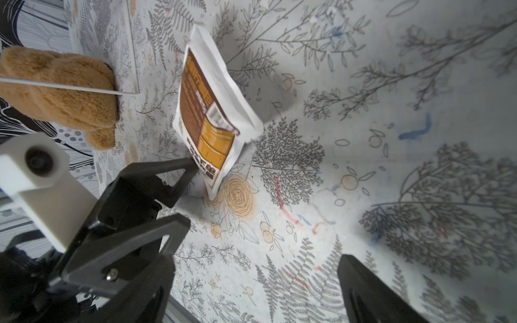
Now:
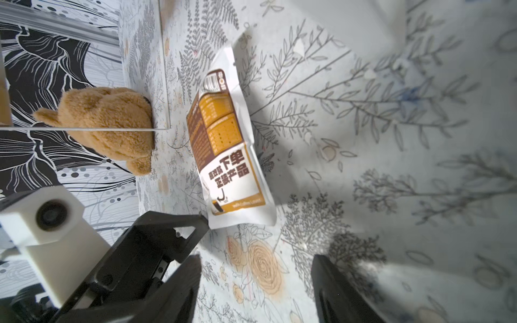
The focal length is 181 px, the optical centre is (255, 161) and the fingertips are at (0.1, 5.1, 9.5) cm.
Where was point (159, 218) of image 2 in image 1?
[146, 166]
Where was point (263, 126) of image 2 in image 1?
[236, 72]
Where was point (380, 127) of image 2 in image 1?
[319, 57]
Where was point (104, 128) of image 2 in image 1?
[63, 86]
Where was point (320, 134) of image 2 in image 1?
[280, 71]
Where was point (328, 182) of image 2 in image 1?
[287, 107]
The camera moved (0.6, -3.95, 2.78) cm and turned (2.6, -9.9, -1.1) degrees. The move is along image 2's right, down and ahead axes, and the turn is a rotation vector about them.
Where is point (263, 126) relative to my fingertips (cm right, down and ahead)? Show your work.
In image 1: (236, 72)
Lens distortion: small, but non-square pixels can throw off triangulation
Depth by eye ≈ 12.8 cm
Right of the camera ≈ 0.6 cm
Down from the camera ≈ -2.3 cm
Offset = (right, down, depth) − fingertips = (0.6, -2.3, 12.8) − (0.1, 5.1, 9.5) = (0.5, -7.4, 3.3) cm
Would the fingertips close on that exact spot? no
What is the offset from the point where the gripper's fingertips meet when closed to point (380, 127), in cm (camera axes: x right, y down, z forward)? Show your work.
In image 1: (319, 57)
Lens distortion: small, but non-square pixels can throw off triangulation
Depth by eye ≈ 7.6 cm
Right of the camera = (x − centre x) × depth / focal length = (380 − 255) × 7.6 / 181 = 5.2 cm
Down from the camera = (y − centre y) × depth / focal length = (127 − 161) × 7.6 / 181 = -1.4 cm
Offset = (right, down, depth) − fingertips = (5.2, -1.4, 7.6) − (0.1, 5.1, 9.5) = (5.1, -6.5, -1.9) cm
Would the fingertips close on that exact spot? no
